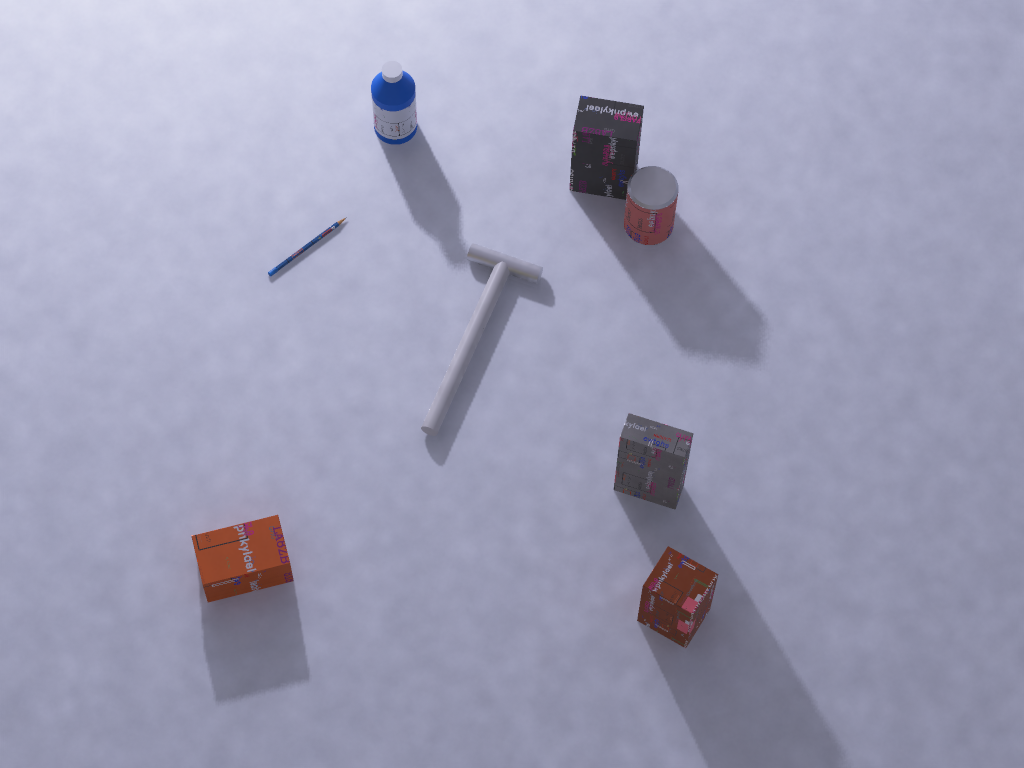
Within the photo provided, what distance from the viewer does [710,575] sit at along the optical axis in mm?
3008

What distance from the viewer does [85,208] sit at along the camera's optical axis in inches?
133.99

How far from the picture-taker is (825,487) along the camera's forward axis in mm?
3208

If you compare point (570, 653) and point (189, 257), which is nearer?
point (570, 653)

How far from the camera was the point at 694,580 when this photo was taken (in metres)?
3.00

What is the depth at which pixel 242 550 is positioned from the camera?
308.6 cm

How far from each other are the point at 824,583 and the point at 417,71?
1.02 metres

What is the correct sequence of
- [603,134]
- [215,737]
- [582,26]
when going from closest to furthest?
[215,737] < [603,134] < [582,26]

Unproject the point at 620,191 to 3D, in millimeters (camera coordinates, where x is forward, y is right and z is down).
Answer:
(3400, 162, -287)

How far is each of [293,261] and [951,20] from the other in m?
1.10

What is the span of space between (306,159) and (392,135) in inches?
5.33

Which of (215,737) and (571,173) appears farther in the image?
(571,173)

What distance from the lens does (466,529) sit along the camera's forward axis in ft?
10.41

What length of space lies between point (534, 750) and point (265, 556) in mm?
446

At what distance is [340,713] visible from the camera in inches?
120.13

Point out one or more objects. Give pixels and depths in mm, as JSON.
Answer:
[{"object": "pencil", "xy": [305, 247], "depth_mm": 3368}]

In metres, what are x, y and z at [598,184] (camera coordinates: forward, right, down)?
(3.394, 0.129, -0.297)

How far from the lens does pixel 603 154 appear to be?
3319mm
